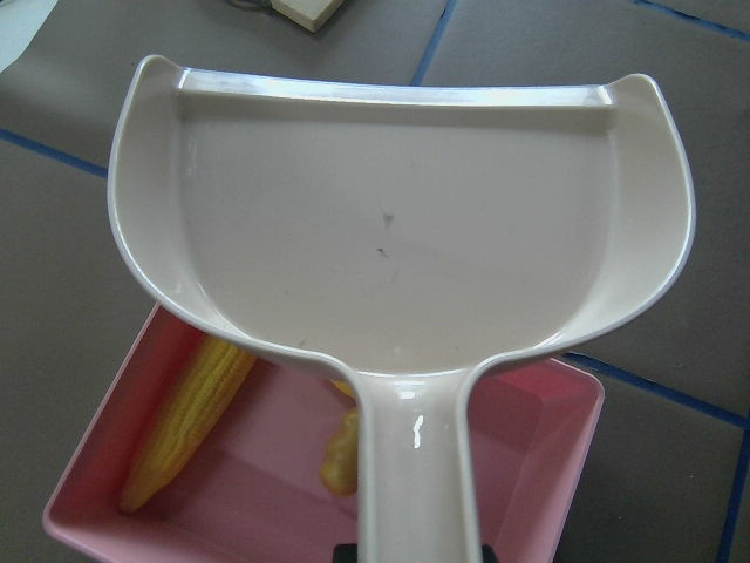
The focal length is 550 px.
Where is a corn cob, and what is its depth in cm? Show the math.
Location: (215, 374)
Opposite edges: (157, 413), (201, 441)
Apparent span = sqrt((201 - 157)**2 + (441 - 413)**2) = 52 px
Real span ~ 3.9 cm
Distance = focal length * real span / apparent span = 550 * 3.9 / 52 = 41.2 cm
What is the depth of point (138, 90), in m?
0.226
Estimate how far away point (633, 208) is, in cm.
23.2
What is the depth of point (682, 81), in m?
0.573
